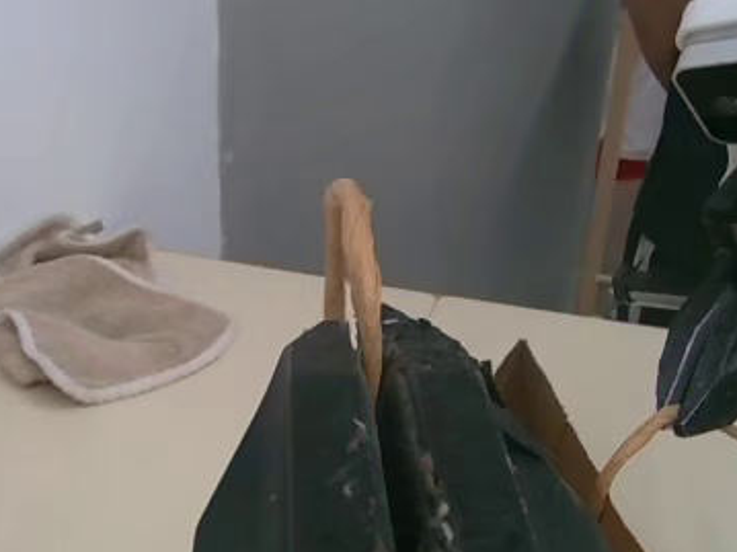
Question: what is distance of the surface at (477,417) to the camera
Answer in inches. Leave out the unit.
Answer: 3

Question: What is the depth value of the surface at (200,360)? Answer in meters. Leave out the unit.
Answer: 0.65

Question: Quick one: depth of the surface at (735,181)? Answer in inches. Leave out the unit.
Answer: 10

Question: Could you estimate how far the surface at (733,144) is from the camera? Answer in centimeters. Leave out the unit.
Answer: 26

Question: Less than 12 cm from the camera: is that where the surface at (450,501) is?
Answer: yep

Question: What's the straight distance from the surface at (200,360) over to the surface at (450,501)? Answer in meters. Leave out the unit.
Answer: 0.61

